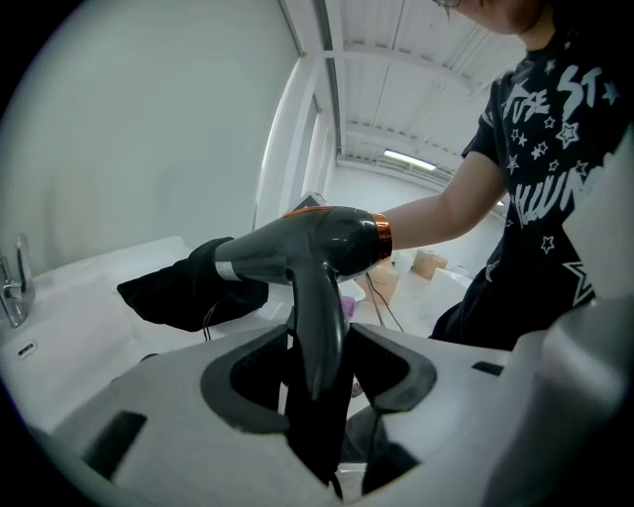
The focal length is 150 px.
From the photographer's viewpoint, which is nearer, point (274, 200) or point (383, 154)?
point (274, 200)

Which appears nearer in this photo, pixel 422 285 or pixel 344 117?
pixel 344 117

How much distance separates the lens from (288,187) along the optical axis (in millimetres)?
1272

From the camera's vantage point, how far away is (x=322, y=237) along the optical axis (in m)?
0.110

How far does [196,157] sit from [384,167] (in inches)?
171.82

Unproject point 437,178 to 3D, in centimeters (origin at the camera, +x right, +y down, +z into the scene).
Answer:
(330.2, -201.4, 318.9)

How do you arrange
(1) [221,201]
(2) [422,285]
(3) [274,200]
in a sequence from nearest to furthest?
1. (1) [221,201]
2. (3) [274,200]
3. (2) [422,285]

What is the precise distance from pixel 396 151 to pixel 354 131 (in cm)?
103.6

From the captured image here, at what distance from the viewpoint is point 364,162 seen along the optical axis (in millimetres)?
3807

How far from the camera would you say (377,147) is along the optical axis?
298.7 centimetres

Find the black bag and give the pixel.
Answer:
(182, 288)

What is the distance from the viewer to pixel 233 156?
72.6 cm

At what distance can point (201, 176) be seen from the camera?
1.847 ft

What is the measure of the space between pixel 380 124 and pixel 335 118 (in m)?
0.875

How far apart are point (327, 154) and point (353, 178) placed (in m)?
1.536

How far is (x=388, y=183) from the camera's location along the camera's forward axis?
3.911 m

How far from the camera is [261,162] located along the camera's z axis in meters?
1.040

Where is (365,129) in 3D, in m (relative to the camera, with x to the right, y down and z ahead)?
(0.963, -2.442, 2.395)
